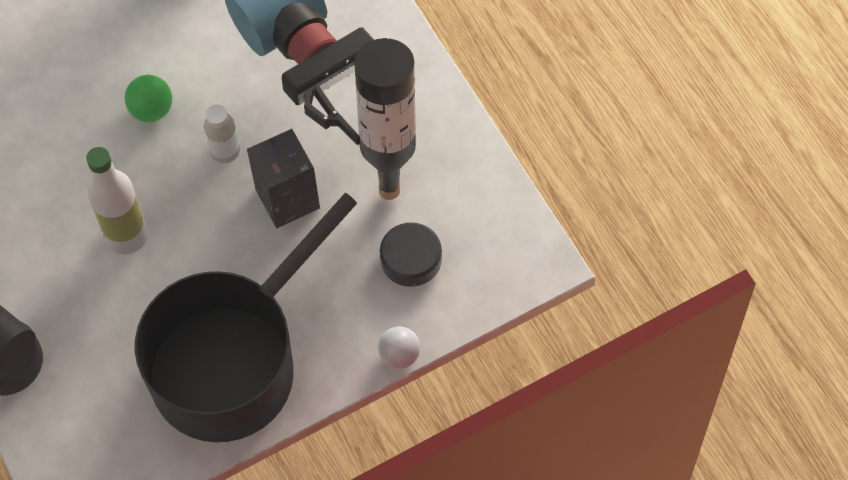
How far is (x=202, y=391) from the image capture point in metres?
2.57

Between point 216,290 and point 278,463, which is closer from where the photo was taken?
point 216,290

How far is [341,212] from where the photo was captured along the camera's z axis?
2.53m

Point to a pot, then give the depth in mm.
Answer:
[224,346], 2595 mm

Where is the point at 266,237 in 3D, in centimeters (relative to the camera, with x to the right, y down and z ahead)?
(-21.9, -0.3, 266.9)

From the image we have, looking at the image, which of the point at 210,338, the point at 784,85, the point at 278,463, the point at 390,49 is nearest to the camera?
the point at 390,49

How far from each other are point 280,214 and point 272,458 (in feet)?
2.24

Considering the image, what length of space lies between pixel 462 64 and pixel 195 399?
1155 millimetres

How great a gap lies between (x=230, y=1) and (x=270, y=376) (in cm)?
51.9

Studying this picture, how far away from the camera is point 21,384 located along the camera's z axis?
2558mm

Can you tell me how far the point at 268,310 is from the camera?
2560mm

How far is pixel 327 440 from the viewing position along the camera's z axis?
320.5 cm

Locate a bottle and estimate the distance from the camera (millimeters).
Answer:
(115, 204), 2532 millimeters

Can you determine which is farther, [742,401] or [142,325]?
[742,401]

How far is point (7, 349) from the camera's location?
97.54 inches

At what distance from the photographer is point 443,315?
2613 millimetres

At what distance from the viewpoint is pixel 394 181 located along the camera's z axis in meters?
2.64

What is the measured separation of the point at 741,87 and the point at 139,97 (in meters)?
1.26

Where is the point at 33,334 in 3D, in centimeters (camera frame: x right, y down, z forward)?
(-51.2, 12.4, 251.4)
